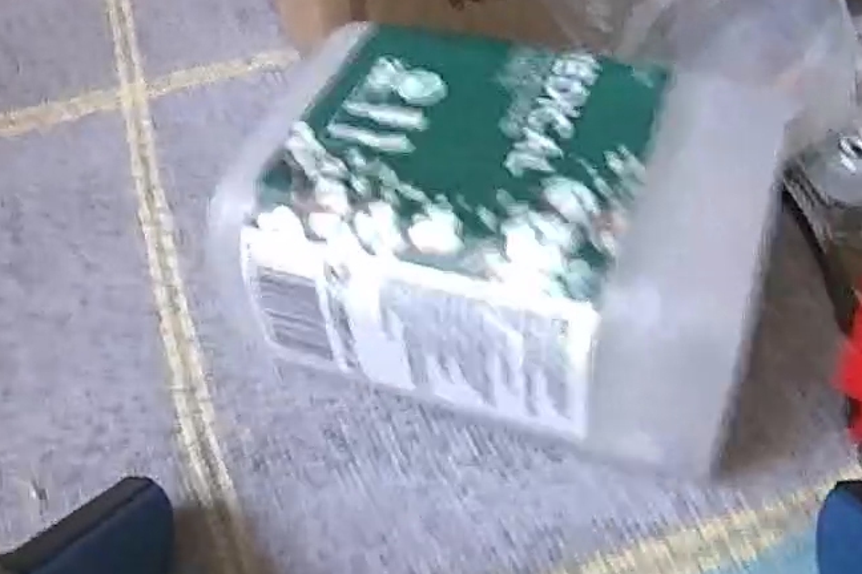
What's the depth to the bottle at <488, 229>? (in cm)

~13.8 centimetres

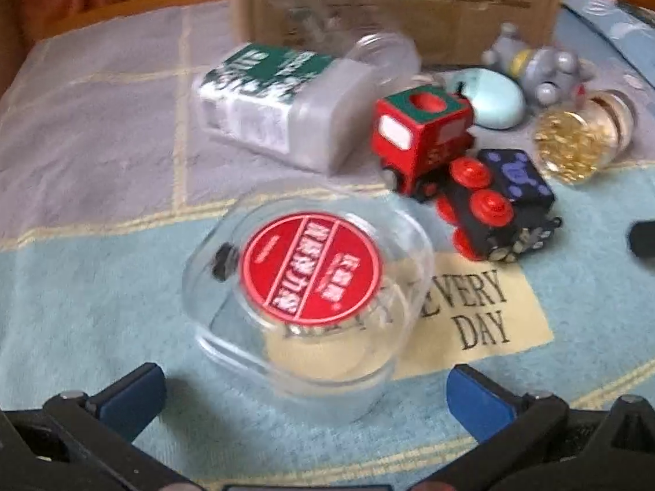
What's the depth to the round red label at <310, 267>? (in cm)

~13.3 centimetres

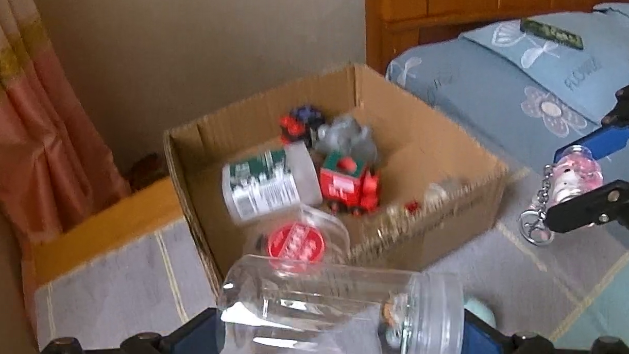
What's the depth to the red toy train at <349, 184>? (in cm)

~32.0 centimetres

